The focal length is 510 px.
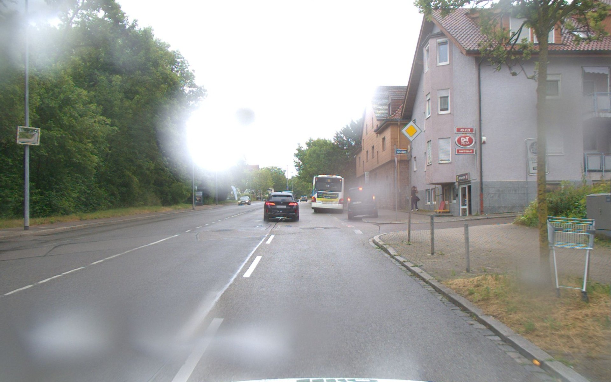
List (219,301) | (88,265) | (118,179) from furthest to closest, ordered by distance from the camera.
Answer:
(118,179)
(88,265)
(219,301)

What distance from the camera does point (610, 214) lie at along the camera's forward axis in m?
12.4

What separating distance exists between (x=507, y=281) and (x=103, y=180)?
38.2m

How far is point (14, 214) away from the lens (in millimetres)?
26806

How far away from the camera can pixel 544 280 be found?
6848mm

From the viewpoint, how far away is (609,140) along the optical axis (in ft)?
91.0

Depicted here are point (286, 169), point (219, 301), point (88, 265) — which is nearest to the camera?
point (219, 301)

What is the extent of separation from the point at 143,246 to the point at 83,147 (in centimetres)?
1780

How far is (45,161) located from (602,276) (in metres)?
32.3

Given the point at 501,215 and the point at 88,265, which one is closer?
the point at 88,265

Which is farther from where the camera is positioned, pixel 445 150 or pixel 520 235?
pixel 445 150

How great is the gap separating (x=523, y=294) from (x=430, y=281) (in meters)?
2.37

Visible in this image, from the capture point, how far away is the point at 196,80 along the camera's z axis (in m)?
69.9

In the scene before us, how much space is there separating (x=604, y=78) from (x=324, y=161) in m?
40.1

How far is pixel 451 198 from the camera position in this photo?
3107 cm

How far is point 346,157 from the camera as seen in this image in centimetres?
6439

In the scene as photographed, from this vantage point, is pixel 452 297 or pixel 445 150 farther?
pixel 445 150

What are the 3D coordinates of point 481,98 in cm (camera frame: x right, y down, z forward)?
(884, -441, 2650)

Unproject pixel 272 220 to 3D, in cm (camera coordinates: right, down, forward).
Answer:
(-196, 160, 2675)

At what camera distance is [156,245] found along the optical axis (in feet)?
47.2

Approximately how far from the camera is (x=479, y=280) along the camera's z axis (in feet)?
25.8

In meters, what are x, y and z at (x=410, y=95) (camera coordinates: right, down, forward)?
(7.59, -6.74, 39.10)

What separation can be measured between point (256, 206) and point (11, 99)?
1179cm
